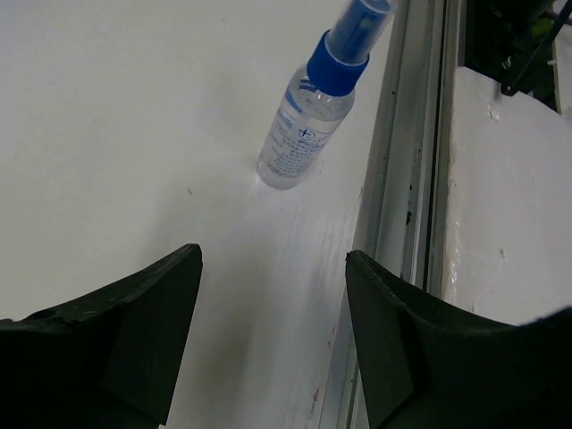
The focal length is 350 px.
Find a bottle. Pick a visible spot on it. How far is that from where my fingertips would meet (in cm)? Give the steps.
Where the fingertips would meet: at (271, 257), depth ≈ 14.9 cm
Bottle: at (316, 102), depth ≈ 15.5 cm
Ahead = object depth - fingertip depth = 15.5 - 14.9 = 0.6 cm
Right of the fingertips ≈ 2.0 cm
Down from the fingertips ≈ -6.8 cm
Straight-line distance = √(ahead² + right² + down²) = √(0.6² + 2.0² + (-6.8)²) = 7.1 cm
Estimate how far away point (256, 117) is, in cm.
24.5
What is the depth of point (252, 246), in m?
0.212
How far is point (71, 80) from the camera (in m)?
0.217
